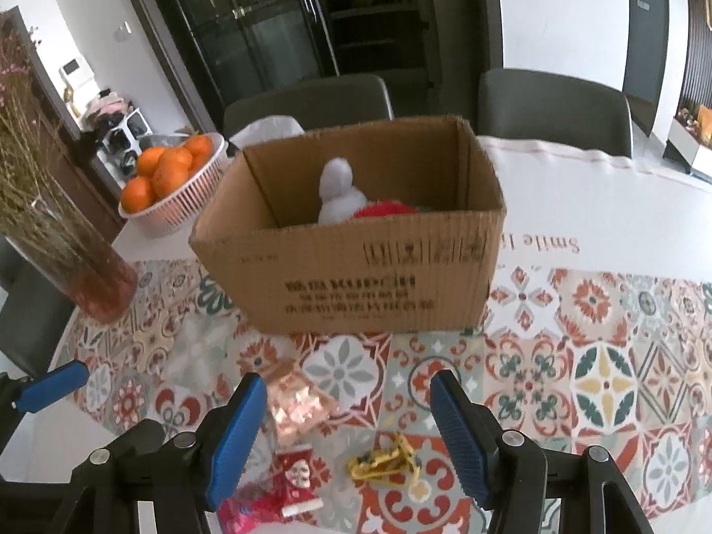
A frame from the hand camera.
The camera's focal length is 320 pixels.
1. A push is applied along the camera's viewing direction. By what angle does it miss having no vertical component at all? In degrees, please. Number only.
50
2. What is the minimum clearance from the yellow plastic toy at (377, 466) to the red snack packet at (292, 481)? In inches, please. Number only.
1.3
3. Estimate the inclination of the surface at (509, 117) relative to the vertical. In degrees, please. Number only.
29
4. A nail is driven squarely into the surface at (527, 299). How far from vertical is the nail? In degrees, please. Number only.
0
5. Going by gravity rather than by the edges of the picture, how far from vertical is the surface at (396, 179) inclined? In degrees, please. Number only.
4
